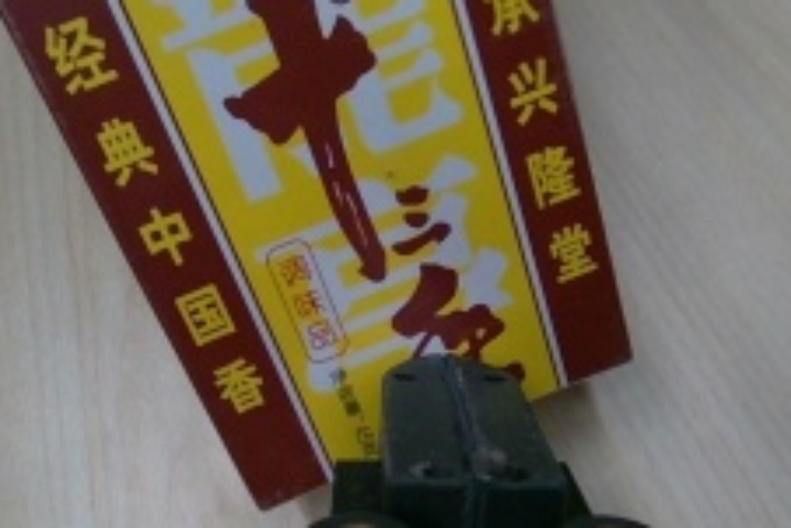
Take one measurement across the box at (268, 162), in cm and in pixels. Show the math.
True size ≈ 5.8 cm
Opposite edges: (111, 226), (559, 46)
Size in pixels = sqrt((559 - 111)^2 + (226 - 46)^2) = 483 px
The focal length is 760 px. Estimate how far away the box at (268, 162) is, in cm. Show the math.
Depth = focal length * true size / size in pixels = 760 * 5.8 / 483 = 9.1 cm
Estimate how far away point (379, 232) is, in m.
0.104
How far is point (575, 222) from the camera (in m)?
0.107
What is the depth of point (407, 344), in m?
0.100
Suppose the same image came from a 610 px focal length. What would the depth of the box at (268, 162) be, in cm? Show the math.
Depth = focal length * true size / size in pixels = 610 * 5.8 / 483 = 7.3 cm
